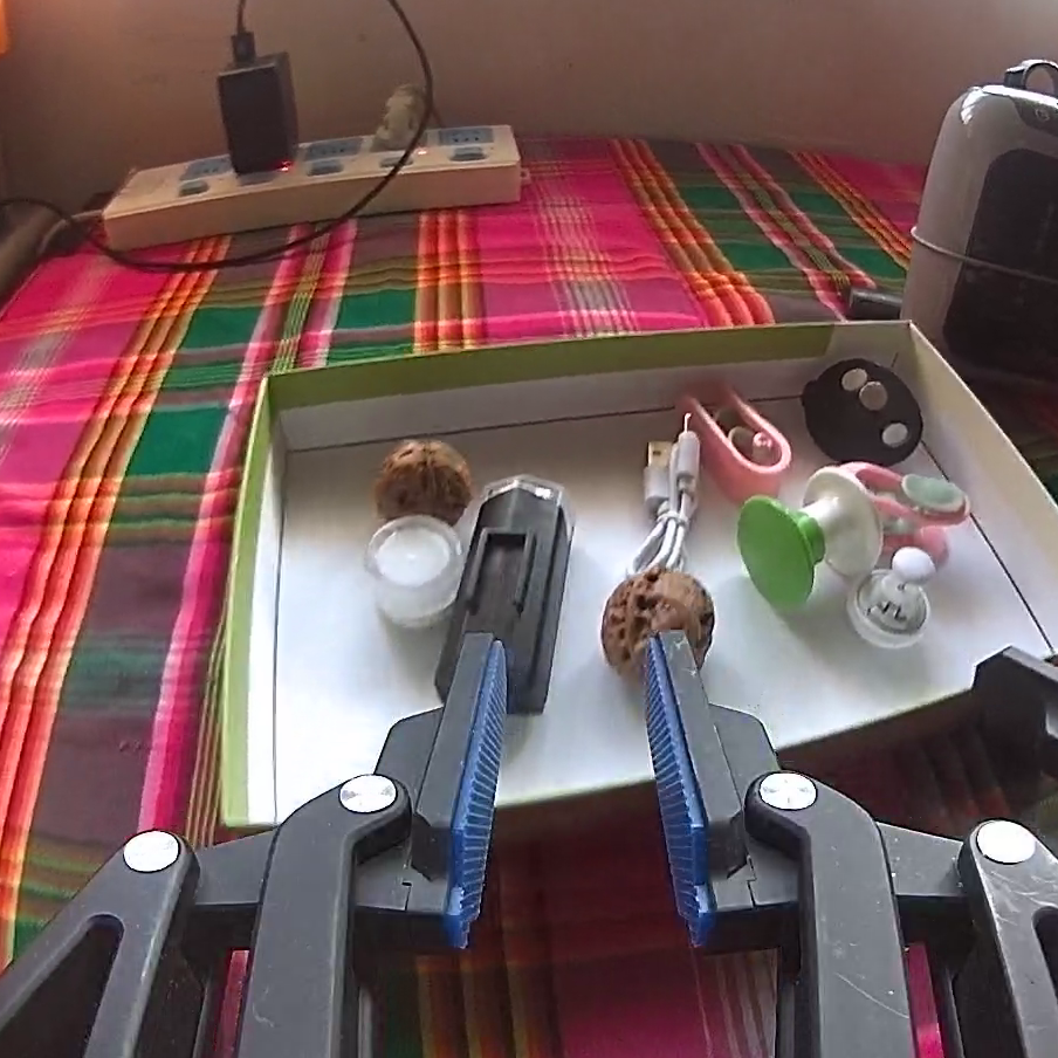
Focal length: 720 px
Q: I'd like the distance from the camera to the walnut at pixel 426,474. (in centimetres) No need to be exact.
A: Roughly 20 cm.
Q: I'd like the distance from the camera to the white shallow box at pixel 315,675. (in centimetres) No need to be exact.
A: Roughly 18 cm.
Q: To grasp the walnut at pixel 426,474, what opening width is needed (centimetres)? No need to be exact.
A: 3 cm, roughly.
